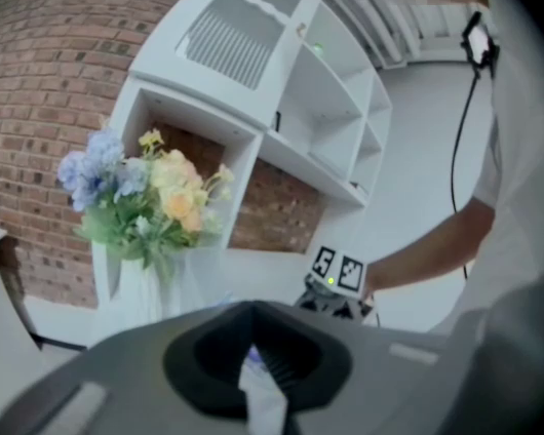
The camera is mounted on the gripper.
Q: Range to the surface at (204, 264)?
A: 273 mm
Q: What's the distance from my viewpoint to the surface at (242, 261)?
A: 338 mm
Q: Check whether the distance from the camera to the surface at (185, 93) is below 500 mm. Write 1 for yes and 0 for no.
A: 1
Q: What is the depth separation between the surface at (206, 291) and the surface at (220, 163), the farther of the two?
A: 291 mm
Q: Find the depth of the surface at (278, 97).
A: 309 mm
